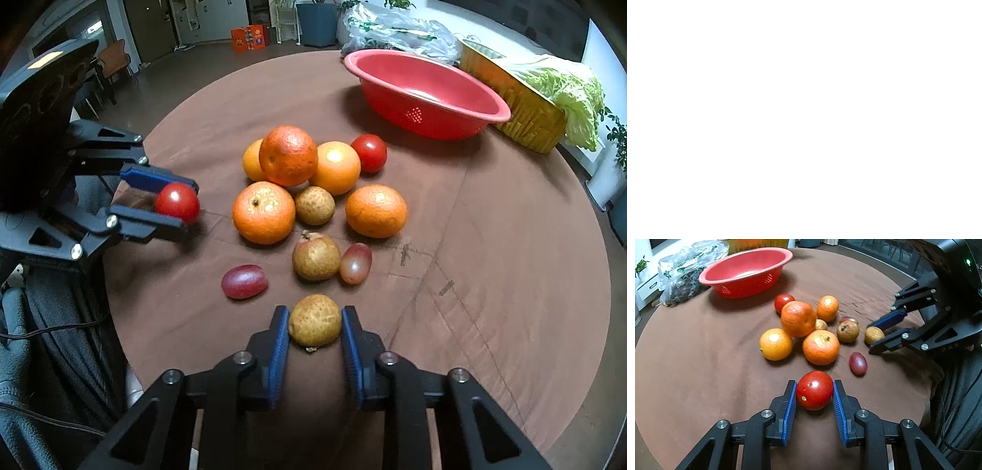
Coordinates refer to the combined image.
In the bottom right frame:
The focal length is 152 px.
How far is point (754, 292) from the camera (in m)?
0.241
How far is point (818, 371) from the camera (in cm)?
12.0
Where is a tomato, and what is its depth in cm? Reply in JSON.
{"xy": [814, 390], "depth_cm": 10.6}
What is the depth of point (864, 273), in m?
0.353
